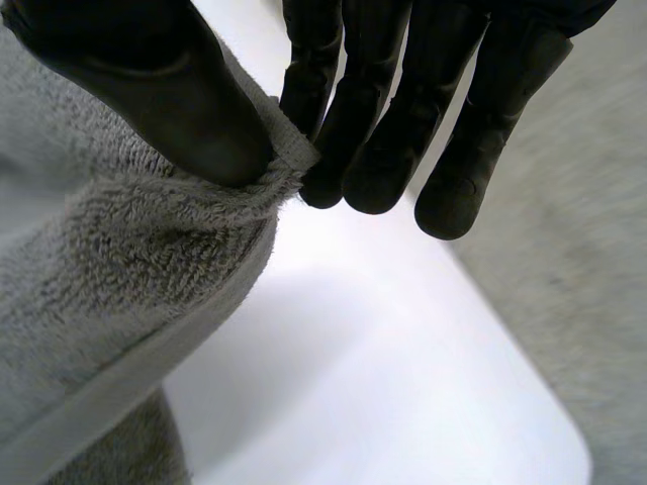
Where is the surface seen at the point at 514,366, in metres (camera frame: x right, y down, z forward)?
(0.290, 0.190, 0.591)

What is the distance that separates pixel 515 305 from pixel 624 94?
323mm

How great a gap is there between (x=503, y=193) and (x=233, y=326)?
46.2 cm

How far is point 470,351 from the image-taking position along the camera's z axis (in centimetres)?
54.6

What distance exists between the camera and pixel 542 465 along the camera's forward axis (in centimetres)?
50.6

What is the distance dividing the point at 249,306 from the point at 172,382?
9.1 cm

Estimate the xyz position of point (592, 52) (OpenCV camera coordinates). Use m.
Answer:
(0.349, -0.239, 0.504)

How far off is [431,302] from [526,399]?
0.198 metres

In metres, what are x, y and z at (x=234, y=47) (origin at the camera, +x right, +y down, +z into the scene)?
(-0.140, -0.313, 0.647)

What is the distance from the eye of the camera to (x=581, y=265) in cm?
55.7

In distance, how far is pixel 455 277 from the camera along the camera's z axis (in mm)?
635

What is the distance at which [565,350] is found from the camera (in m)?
0.591

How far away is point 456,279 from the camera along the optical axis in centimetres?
63.0

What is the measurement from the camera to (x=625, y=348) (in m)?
0.544

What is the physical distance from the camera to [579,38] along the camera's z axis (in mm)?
511

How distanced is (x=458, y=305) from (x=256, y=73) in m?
0.483

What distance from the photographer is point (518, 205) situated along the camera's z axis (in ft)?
1.954

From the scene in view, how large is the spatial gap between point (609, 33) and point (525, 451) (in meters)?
0.534
